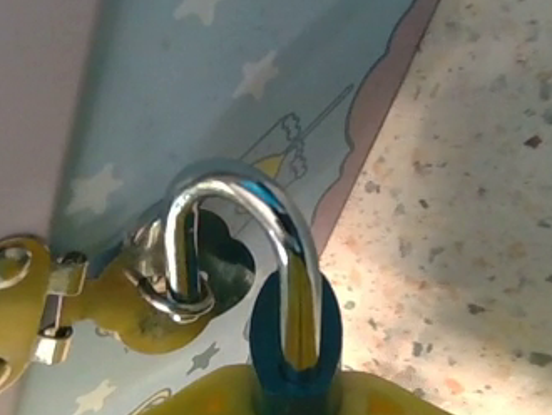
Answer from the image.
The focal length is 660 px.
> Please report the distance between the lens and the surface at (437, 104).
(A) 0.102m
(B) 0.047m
(A)
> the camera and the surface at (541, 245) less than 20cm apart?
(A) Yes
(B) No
(A)
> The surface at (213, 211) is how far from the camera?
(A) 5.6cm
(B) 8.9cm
(B)
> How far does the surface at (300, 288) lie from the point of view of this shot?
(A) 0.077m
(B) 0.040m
(A)
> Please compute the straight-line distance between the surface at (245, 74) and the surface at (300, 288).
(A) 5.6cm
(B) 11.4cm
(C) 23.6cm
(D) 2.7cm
(D)
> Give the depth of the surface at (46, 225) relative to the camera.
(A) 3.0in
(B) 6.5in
(A)
